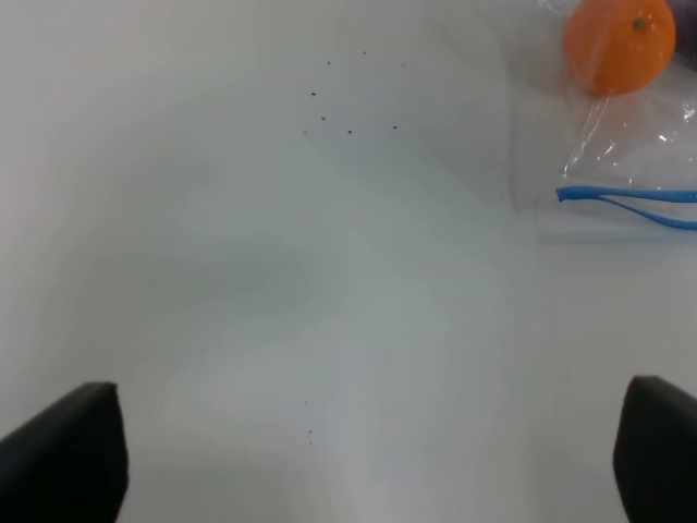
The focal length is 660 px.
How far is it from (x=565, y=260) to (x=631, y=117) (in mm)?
145

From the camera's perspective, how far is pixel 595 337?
425 mm

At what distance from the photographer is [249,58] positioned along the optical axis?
53.2 cm

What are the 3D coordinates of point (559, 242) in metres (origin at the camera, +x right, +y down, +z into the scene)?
(0.144, -0.016, 0.466)

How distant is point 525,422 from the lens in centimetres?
39.0

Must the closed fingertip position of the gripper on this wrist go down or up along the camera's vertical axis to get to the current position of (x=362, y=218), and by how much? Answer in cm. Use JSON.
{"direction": "up", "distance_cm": 6.4}

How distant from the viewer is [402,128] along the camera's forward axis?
50.4 centimetres

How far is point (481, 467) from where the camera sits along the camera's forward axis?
1.223ft

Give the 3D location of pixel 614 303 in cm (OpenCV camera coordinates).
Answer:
(17.2, 2.5, 44.0)

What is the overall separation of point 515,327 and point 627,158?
6.80 inches

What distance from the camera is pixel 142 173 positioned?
0.482m

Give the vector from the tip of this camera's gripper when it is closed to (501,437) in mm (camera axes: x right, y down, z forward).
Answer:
(82, 69, 260)

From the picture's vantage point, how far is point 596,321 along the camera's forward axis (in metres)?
0.432

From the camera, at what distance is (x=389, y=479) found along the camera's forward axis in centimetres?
36.7

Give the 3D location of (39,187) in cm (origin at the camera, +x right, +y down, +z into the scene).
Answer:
(-22.4, -5.5, 47.5)

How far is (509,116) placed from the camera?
51.4 cm

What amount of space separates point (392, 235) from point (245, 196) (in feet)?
0.359

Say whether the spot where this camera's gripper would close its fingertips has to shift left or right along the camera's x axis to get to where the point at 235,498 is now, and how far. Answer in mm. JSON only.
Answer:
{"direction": "left", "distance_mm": 68}

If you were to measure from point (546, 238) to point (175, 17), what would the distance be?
1.145ft

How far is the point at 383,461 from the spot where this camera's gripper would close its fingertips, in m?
0.263

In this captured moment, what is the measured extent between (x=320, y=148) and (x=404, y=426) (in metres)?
0.218
